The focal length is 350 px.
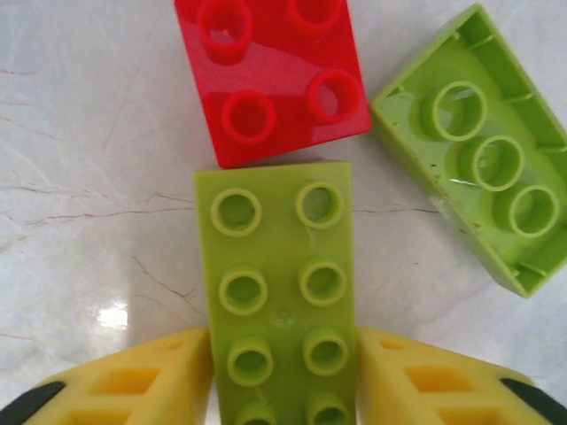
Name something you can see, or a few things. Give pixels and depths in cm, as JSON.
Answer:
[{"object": "red brick", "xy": [271, 75], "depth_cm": 6.5}, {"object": "lime green brick", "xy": [282, 283], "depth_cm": 7.3}]

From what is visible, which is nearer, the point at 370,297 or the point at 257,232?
the point at 257,232

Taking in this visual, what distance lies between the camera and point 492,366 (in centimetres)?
6.7

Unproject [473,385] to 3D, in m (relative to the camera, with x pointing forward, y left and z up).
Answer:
(0.062, -0.035, -0.031)

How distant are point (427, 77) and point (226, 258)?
0.060 meters

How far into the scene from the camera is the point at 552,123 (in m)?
0.079

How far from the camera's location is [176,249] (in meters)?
0.088

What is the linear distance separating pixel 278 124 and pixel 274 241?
0.077ft

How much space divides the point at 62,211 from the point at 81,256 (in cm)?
1.2

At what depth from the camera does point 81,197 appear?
0.083m

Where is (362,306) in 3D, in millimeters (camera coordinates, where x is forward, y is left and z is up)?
(97, -24, -26)

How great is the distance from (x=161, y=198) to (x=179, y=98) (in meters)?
0.024

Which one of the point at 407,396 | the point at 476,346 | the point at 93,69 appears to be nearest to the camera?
the point at 407,396

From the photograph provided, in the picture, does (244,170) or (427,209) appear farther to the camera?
(427,209)

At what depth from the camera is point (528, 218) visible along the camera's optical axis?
3.46 inches

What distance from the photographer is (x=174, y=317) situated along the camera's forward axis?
9.1cm

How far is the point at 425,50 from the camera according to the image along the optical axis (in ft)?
0.245

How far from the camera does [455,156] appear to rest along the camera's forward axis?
0.083m
